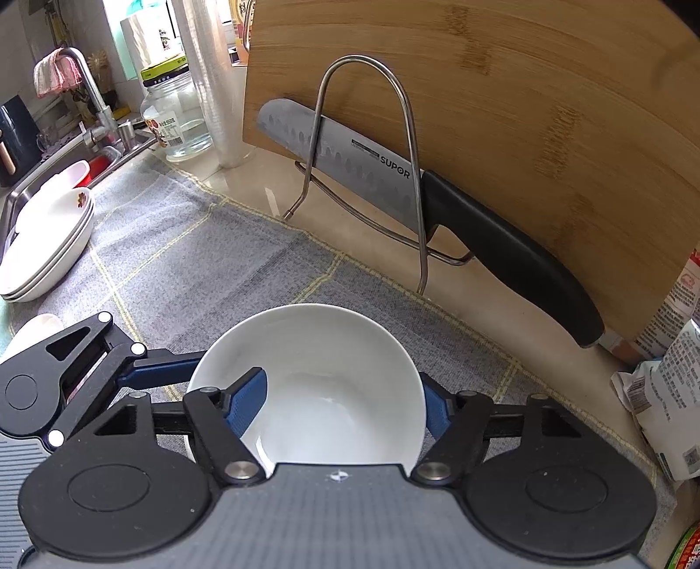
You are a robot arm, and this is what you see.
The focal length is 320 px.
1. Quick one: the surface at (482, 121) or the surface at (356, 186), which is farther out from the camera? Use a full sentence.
Between the surface at (356, 186) and the surface at (482, 121), the more distant from the lens is the surface at (356, 186).
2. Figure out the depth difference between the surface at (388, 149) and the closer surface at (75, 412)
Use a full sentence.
Seen from the camera, the surface at (388, 149) lies further off than the surface at (75, 412) by about 8 cm.
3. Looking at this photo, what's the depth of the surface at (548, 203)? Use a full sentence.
The surface at (548, 203) lies at roughly 14 cm from the camera.
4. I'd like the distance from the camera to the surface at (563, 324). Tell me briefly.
The surface at (563, 324) sits 14 cm from the camera.
